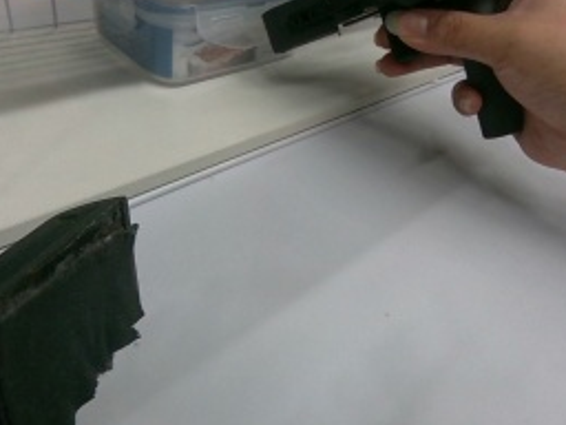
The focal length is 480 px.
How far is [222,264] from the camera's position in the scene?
213 mm

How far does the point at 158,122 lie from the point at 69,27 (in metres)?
0.12

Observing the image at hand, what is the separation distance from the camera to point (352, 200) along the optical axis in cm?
25.8

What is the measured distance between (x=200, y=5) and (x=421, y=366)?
0.701 ft

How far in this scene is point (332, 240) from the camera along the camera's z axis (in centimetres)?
23.4

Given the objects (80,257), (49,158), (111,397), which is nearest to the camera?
(80,257)

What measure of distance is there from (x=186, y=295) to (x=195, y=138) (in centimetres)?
9.3

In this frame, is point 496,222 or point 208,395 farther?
point 496,222

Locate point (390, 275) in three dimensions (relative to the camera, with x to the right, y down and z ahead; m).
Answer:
(0.051, 0.030, 0.223)

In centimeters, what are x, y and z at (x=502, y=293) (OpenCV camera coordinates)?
(10.7, 3.9, 22.5)

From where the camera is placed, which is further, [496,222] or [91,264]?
[496,222]

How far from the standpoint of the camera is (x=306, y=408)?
6.76 inches

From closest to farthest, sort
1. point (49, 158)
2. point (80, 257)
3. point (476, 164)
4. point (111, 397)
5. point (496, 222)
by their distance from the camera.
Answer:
1. point (80, 257)
2. point (111, 397)
3. point (49, 158)
4. point (496, 222)
5. point (476, 164)

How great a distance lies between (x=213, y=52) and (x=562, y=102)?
0.639 feet

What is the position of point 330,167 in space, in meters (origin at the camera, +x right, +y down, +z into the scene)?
(0.028, -0.026, 0.276)

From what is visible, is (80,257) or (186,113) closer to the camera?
(80,257)

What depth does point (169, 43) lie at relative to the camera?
27.0 centimetres

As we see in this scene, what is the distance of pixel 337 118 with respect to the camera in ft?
1.03

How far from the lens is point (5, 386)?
2.39 inches

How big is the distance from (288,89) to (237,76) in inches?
1.34

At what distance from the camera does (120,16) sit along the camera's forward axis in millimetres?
286

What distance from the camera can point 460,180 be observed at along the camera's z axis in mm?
287

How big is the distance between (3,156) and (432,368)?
0.21 metres
